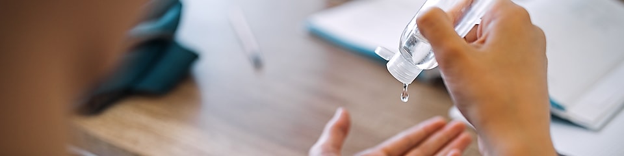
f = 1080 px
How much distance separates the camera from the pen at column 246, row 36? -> about 1.9 meters
